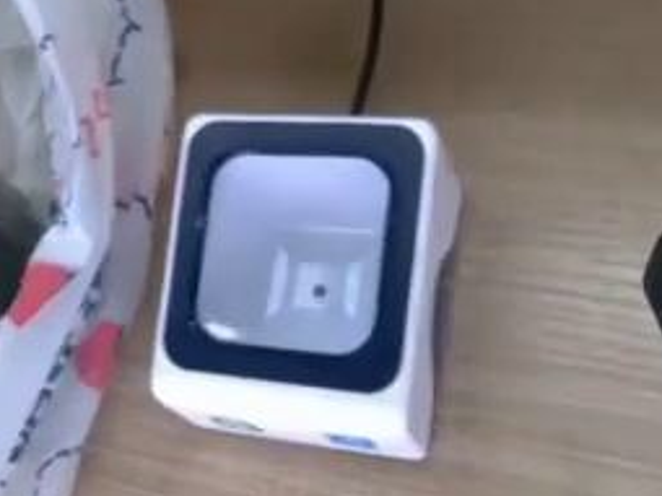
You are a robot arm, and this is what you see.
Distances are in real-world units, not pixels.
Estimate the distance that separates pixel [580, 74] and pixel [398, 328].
15.6 cm
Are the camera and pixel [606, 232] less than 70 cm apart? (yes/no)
yes
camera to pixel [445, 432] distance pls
32.4 cm
